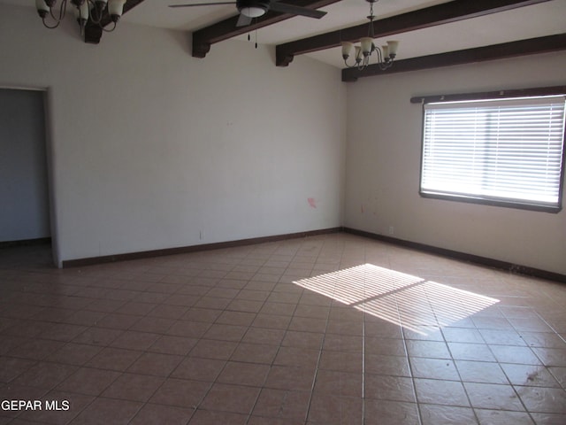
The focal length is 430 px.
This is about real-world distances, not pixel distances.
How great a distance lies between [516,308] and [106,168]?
4.53 metres

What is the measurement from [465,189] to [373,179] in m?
1.49

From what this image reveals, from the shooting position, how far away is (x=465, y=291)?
168 inches

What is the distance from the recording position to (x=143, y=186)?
17.2 feet

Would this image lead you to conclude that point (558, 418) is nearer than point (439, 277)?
Yes

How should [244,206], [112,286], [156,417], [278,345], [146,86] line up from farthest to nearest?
1. [244,206]
2. [146,86]
3. [112,286]
4. [278,345]
5. [156,417]

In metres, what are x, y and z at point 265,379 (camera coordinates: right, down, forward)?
(-0.11, 1.04, 2.66)

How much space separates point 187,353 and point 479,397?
6.16 feet

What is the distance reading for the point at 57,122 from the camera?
4664 mm

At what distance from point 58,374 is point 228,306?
4.83 feet

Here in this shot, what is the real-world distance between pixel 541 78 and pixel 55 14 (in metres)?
5.16

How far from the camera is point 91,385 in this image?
8.46ft

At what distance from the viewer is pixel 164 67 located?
5.21 metres

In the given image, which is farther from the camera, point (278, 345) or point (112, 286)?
point (112, 286)

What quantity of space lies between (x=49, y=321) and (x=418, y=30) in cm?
461

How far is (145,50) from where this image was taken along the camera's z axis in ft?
16.6

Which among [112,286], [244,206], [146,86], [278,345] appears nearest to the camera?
[278,345]

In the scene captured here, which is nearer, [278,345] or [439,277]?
[278,345]

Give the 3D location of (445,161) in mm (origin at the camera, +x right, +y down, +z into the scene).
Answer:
(2112, -662, 5566)

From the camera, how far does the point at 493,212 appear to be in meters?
5.06

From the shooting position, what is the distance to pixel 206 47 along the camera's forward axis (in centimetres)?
528

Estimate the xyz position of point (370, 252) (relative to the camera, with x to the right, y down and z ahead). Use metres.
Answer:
(1.20, 0.55, 5.83)

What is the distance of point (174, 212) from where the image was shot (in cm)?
552
